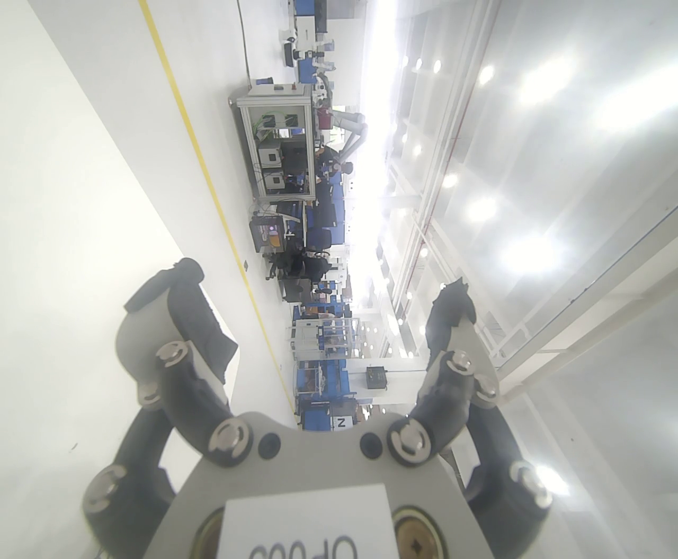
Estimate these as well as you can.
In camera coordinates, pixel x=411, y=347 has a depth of 7.90 metres.
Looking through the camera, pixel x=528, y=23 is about 4.40 metres away.
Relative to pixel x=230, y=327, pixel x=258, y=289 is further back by 1.04 metres.
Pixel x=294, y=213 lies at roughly 3.66 metres from the camera.
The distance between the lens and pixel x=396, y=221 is 8.14 metres.
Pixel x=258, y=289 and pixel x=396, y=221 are 6.14 metres apart.
